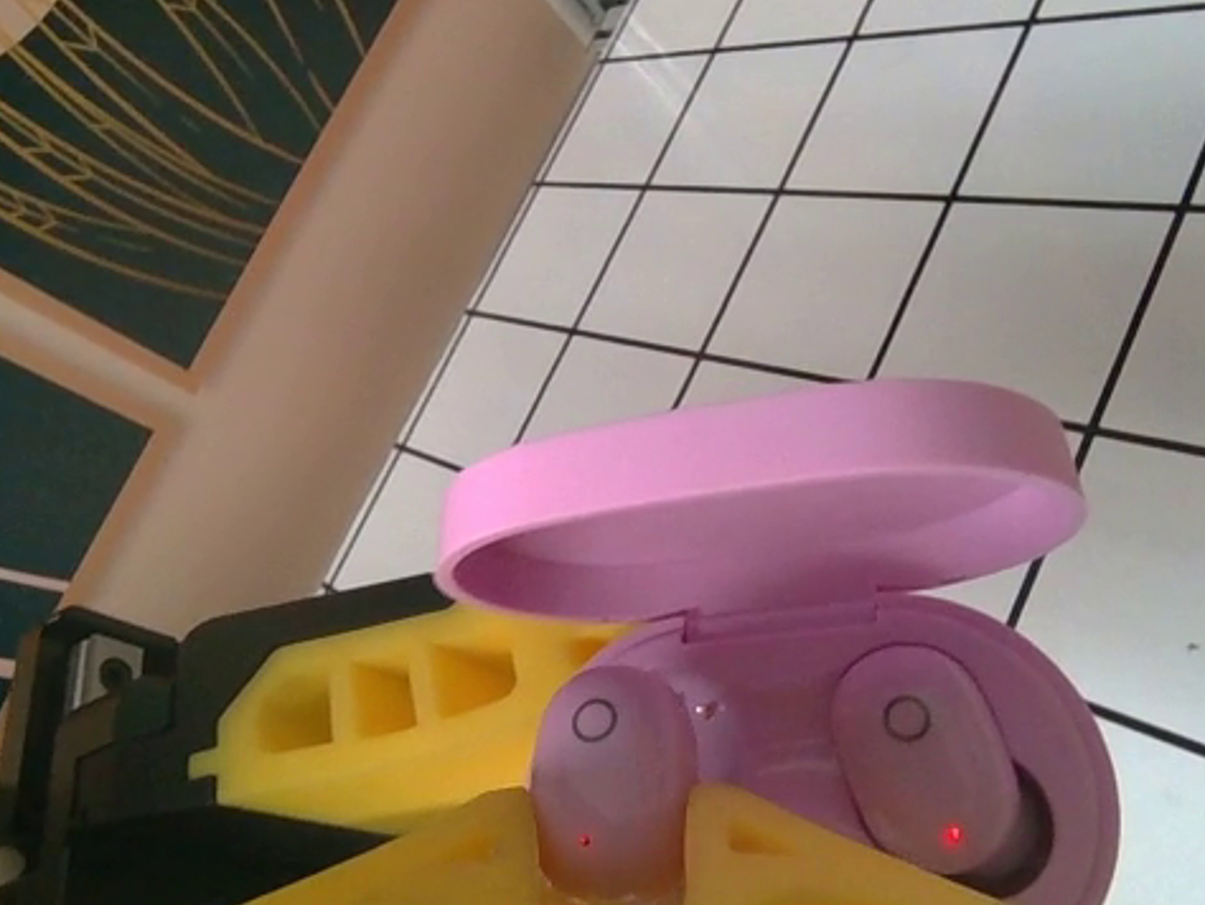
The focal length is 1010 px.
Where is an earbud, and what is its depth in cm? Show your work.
Location: (924, 748)
Opposite edges: (882, 652), (971, 876)
Apparent span = sqrt((971 - 882)^2 + (876 - 652)^2) = 241 px
Physical span: about 2.2 cm
Depth = focal length * physical span / apparent span = 1010 * 2.2 / 241 = 9.2 cm
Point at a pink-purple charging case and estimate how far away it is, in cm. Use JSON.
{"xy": [776, 530], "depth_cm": 10.3}
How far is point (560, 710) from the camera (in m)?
0.091
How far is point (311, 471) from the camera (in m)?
0.698
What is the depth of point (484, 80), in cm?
73.3
